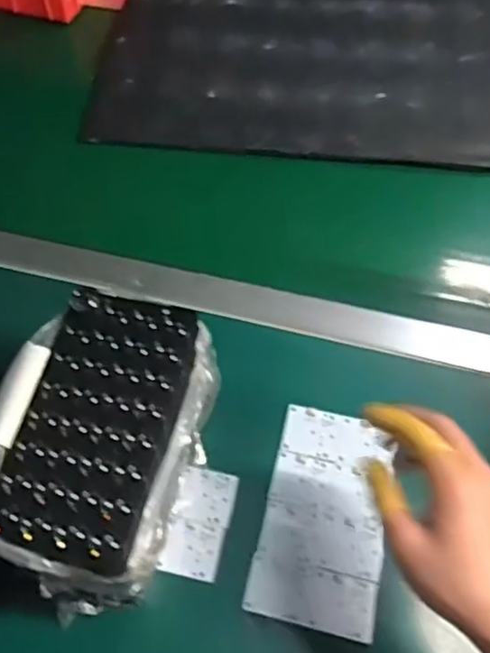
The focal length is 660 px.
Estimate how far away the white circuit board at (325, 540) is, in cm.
54.2
